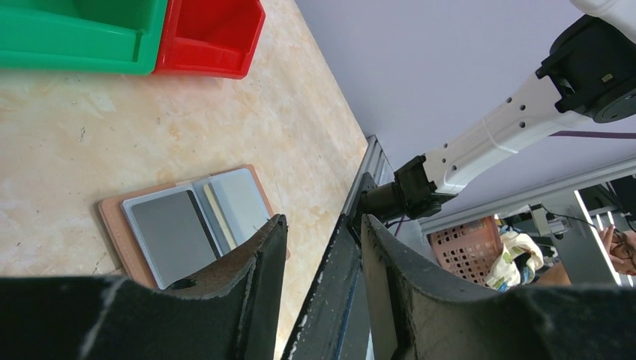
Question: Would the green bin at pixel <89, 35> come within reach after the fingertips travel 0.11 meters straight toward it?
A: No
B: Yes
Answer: A

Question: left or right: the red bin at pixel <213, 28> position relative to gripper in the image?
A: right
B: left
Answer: B

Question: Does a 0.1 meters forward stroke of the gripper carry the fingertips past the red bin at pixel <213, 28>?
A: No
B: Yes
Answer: A

